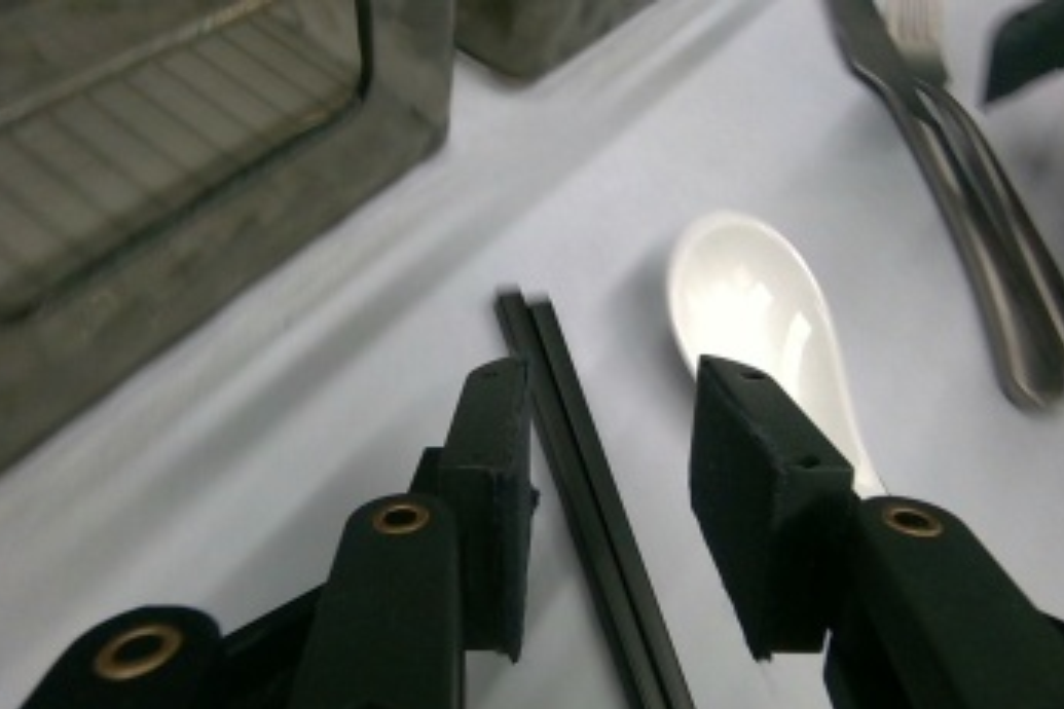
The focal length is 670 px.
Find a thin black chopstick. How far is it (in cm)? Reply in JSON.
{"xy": [633, 627], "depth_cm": 12.9}
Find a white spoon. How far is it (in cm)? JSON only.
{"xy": [747, 306], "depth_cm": 15.7}
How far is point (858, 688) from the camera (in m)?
0.067
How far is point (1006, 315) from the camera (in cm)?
18.5
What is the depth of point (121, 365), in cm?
13.0
